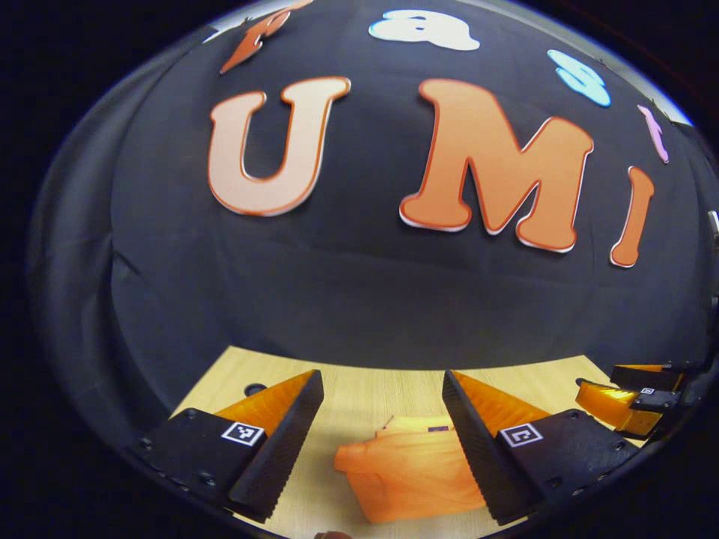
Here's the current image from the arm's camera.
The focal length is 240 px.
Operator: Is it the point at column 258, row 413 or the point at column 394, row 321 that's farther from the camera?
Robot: It's the point at column 394, row 321.
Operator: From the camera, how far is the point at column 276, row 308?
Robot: It's about 521 mm away.
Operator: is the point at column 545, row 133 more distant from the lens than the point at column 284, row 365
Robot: No.
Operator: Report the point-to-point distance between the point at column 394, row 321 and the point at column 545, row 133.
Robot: Estimated: 534 mm.
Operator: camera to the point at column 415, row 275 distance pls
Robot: Roughly 431 mm from the viewpoint.
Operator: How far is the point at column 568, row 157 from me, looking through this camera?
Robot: Somewhere near 274 mm.
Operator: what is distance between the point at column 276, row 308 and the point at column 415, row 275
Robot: Straight line: 320 mm.
